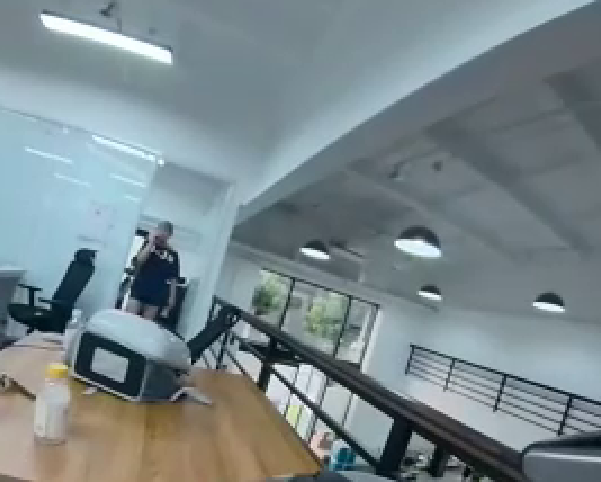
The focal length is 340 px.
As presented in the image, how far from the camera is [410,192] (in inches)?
205.73

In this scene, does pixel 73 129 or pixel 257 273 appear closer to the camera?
pixel 73 129

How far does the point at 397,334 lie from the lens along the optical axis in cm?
771.0

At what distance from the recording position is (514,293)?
564.7cm

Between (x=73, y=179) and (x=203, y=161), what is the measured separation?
146.9cm

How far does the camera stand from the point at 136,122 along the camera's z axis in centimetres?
369.5

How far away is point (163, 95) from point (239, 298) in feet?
13.356

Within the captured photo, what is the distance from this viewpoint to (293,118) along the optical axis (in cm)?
335.5

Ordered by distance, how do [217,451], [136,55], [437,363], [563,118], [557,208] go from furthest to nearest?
[437,363] → [557,208] → [136,55] → [563,118] → [217,451]

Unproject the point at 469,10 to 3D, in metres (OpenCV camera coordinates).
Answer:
(0.661, -0.962, 1.202)

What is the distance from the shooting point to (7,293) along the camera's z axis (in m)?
2.909

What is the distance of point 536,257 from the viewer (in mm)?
5513

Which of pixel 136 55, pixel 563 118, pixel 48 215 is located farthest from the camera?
pixel 136 55

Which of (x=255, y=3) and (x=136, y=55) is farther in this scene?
(x=136, y=55)

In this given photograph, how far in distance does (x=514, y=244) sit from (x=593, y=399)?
3011 millimetres

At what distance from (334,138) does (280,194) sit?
1.282 meters

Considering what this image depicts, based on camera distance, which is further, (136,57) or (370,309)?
(370,309)

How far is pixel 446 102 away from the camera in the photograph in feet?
4.394

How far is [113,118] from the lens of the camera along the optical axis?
359.9cm

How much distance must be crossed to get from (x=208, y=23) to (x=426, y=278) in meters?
5.980

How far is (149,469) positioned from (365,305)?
746.8 cm

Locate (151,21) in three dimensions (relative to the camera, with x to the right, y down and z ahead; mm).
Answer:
(-1560, -2371, 3275)

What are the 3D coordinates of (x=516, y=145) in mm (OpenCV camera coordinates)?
(2418, -1162, 3478)
